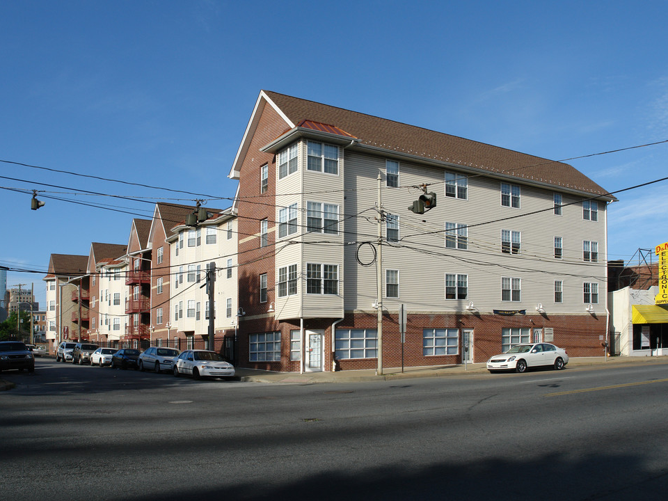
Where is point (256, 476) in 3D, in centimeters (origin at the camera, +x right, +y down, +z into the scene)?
(-100, 290, 770)

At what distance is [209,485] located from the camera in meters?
7.26

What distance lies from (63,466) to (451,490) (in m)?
5.17

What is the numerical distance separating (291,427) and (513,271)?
30.5 metres

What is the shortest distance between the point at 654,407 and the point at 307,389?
11.5 m

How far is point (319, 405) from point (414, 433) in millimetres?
5046

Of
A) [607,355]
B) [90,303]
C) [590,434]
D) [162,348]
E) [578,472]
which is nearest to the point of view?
[578,472]

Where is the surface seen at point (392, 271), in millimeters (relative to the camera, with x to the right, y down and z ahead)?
(3277, 1181, 33360)

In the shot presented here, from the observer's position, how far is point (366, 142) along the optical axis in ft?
107

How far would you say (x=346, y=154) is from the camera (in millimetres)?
32403

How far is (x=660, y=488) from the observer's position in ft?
24.5

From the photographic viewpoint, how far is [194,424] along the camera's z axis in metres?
12.1

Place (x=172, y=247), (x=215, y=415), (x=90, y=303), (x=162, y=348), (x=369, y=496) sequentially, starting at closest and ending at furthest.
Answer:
(x=369, y=496) → (x=215, y=415) → (x=162, y=348) → (x=172, y=247) → (x=90, y=303)

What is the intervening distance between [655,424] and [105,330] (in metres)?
68.1

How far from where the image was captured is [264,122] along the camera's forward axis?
3514cm

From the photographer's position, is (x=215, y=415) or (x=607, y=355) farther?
(x=607, y=355)

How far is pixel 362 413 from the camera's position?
44.6ft

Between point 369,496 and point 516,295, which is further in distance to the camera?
point 516,295

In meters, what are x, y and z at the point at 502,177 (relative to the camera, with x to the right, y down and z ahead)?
(10.81, -4.71, 38.32)

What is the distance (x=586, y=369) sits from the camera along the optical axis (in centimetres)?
3014

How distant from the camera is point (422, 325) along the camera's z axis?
34227 millimetres

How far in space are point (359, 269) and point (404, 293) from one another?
3272 millimetres
